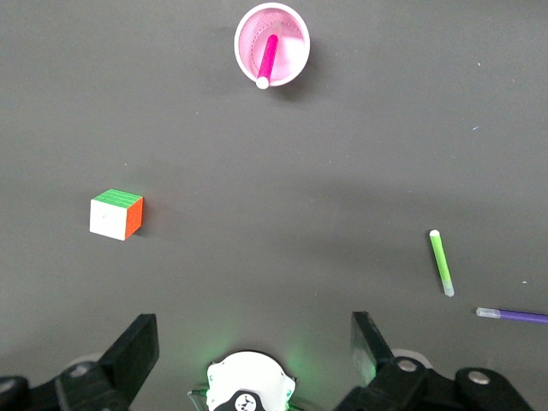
* **gripper-frame in-plane TCP move to the pink cup at (x=269, y=19) (m):** right: 0.00, up: 0.28
* **measured fingertip distance to the pink marker at (x=267, y=64) (m):** 0.32
